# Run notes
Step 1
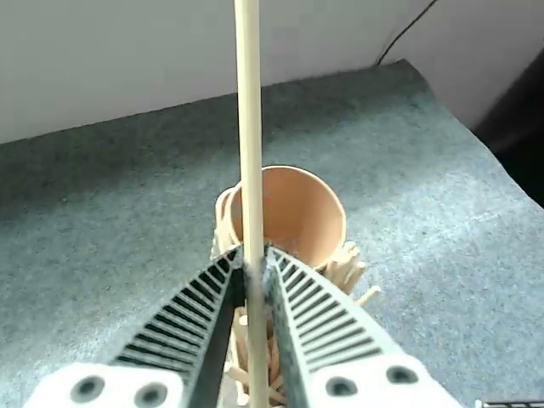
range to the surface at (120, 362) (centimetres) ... 8.3
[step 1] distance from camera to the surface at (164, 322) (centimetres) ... 9.5
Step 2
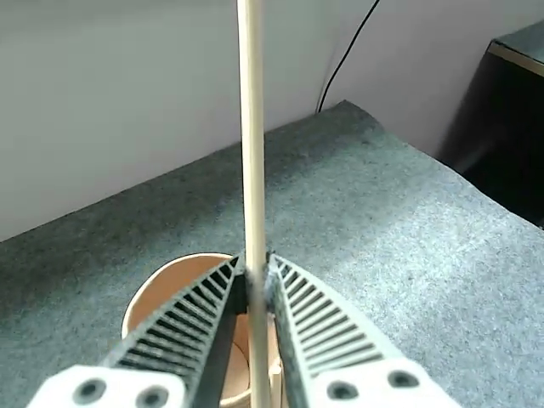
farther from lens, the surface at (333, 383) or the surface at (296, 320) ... surface at (296, 320)
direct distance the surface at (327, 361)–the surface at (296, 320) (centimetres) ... 1.5
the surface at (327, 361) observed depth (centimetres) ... 8.5
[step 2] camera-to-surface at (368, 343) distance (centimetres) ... 8.8
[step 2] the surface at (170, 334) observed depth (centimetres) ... 9.3
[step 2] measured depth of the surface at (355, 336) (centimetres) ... 9.1
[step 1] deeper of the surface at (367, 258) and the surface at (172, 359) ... surface at (367, 258)
